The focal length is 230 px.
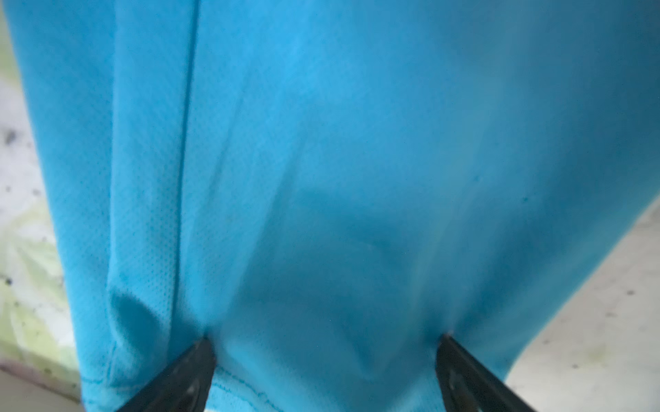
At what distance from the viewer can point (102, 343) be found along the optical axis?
89 mm

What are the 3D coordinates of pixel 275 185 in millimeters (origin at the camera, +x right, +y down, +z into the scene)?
(-15, -9, 72)

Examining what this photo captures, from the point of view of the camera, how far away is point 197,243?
0.252 feet

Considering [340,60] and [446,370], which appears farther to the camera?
[446,370]

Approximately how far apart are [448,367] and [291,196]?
3.09 inches

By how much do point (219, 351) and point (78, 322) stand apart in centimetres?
5.3

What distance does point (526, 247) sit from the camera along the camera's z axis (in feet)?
0.257

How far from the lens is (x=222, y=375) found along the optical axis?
0.310ft

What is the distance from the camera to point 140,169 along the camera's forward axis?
0.069 m

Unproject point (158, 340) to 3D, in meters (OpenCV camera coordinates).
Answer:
(-0.062, 0.043, 0.086)

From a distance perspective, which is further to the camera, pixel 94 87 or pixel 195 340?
pixel 195 340

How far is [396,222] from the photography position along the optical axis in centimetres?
7.6

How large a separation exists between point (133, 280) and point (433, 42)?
0.115 metres

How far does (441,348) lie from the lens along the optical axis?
0.285 ft

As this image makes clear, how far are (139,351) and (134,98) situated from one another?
0.082 m

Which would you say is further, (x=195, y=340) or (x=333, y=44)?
(x=195, y=340)

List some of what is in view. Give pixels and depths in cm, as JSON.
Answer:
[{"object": "blue cloth", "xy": [356, 142], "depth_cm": 6.9}]

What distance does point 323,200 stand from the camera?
7.4cm
